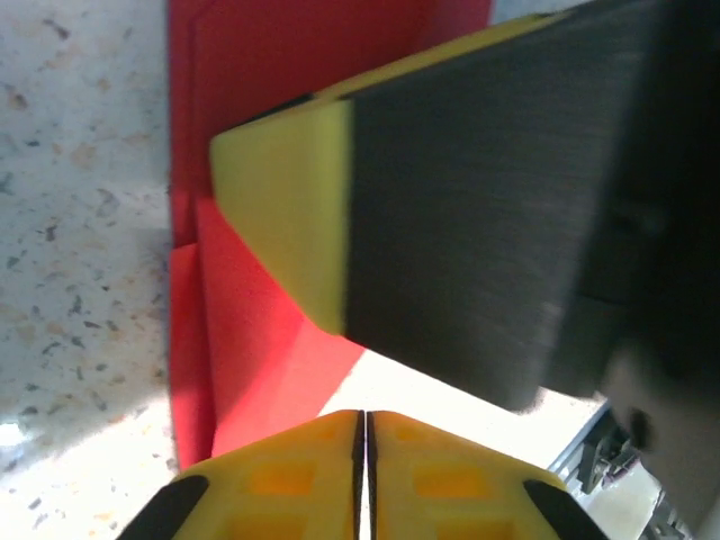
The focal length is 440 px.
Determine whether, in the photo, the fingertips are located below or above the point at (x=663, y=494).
Above

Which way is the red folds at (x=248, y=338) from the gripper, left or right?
Left

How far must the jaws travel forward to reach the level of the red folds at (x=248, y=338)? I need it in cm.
2 cm

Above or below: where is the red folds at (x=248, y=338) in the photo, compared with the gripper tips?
Above

